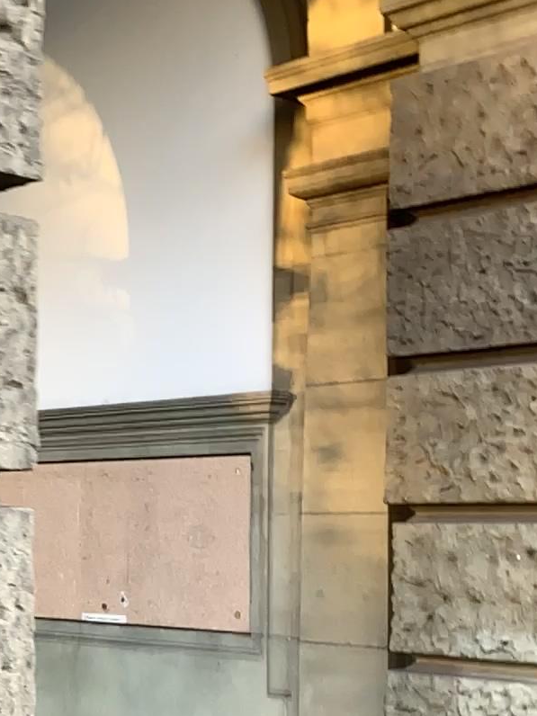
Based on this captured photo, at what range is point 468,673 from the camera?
4728mm

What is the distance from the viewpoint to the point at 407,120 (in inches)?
200

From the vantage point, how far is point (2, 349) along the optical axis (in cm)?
244

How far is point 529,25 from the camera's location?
191 inches

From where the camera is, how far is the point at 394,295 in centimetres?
511

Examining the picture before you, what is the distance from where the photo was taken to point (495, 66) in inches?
192

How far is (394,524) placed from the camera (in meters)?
5.00
